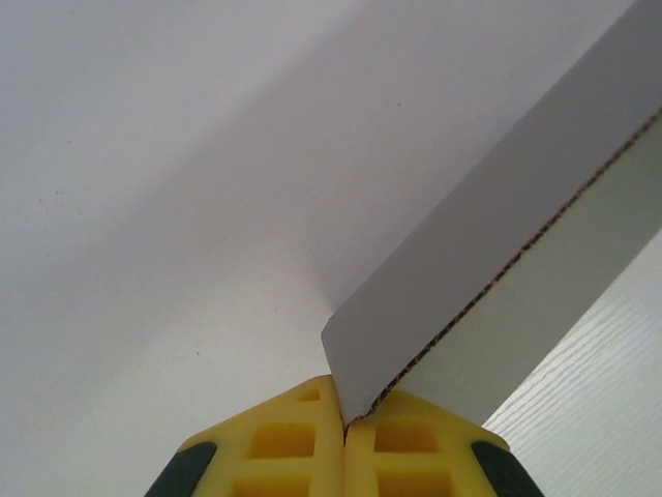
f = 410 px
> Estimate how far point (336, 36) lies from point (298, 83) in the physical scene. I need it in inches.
1.3 in.
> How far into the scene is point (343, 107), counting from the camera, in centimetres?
21.3 cm.
